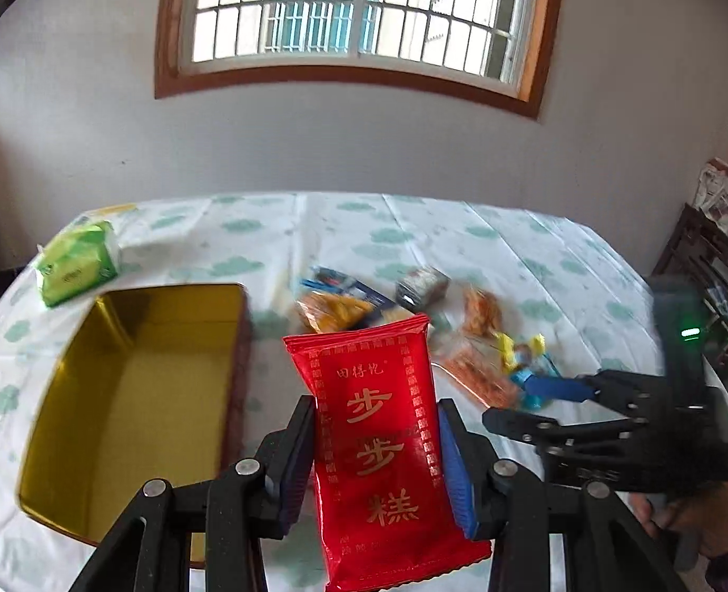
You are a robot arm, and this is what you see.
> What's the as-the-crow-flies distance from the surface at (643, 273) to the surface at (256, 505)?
2561 millimetres
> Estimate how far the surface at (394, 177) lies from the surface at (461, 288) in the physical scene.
961 millimetres
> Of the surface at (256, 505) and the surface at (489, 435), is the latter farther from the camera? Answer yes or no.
yes
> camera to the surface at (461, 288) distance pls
404 millimetres
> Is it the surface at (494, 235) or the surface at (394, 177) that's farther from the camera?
the surface at (394, 177)
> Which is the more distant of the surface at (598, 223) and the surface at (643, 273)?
the surface at (643, 273)
